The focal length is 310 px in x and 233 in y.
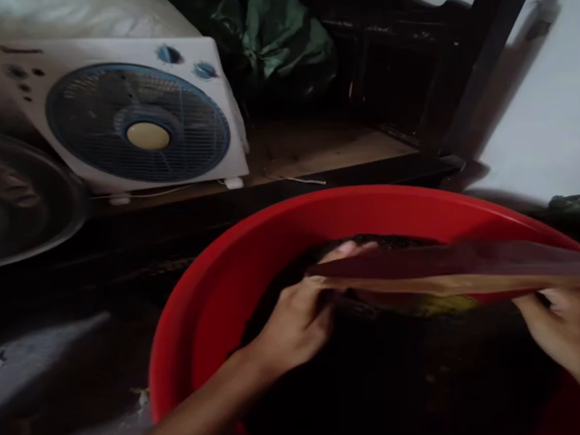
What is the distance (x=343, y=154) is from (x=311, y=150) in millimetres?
105

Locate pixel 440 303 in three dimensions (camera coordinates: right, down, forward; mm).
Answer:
(129, 98, 243)

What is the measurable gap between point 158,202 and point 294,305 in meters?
0.593

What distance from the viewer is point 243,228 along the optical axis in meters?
0.494

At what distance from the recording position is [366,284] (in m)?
0.156

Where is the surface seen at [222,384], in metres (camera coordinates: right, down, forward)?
(-0.054, 0.182, 0.260)

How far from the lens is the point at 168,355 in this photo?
35.2 centimetres

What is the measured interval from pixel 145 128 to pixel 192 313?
1.446ft

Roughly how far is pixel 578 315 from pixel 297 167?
0.725m

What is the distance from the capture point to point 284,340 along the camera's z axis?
0.810 feet

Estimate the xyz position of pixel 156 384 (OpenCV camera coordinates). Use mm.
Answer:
(-129, 221, 325)

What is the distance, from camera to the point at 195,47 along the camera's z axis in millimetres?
549

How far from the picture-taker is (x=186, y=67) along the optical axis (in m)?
0.561

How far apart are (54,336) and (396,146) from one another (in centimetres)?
137.6

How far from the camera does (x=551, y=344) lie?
0.220m

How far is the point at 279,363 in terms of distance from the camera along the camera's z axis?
0.817ft

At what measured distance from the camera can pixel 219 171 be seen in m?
0.742
